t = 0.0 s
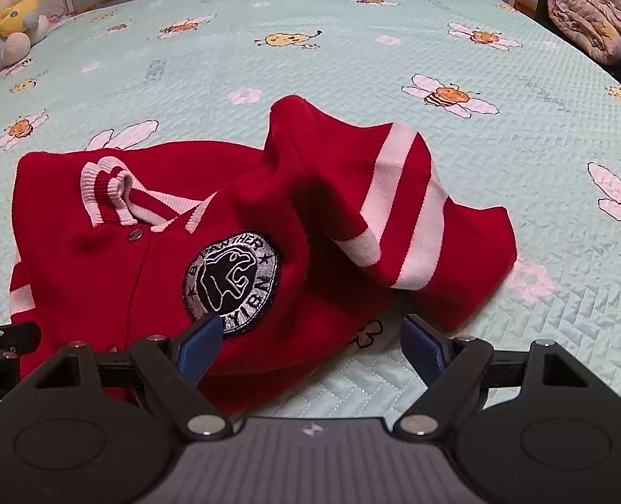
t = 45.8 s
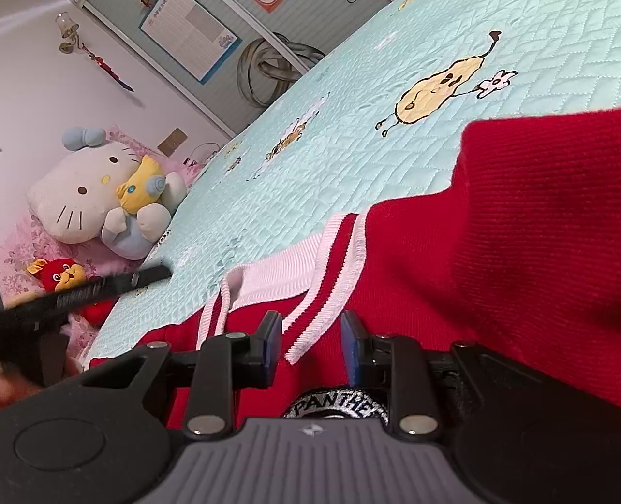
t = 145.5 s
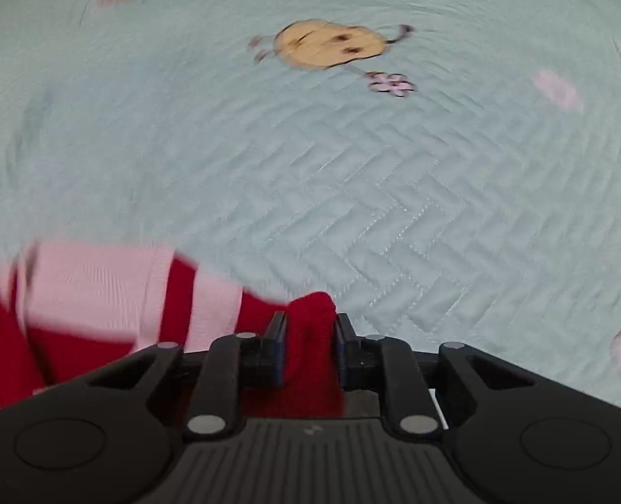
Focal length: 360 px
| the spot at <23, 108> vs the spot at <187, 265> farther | the spot at <23, 108> |
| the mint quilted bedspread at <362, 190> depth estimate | 19.8 centimeters |
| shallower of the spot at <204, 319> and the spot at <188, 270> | the spot at <204, 319> |
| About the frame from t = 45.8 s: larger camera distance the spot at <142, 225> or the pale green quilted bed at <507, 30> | the spot at <142, 225> |
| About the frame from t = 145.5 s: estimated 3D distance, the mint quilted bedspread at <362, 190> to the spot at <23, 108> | 34.7 centimeters |
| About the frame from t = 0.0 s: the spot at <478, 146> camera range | 40.3 centimeters |
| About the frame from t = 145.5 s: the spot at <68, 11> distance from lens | 36.2 centimeters |
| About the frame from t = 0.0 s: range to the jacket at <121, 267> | 20.5 centimeters |
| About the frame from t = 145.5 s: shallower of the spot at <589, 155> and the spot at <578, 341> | the spot at <578, 341> |
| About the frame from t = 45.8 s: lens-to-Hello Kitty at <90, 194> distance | 109.5 centimeters |
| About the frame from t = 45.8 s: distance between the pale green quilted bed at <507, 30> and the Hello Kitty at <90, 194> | 128.3 centimeters |
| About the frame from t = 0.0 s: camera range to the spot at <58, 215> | 20.3 centimeters |
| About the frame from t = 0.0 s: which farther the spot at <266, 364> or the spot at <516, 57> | the spot at <516, 57> |
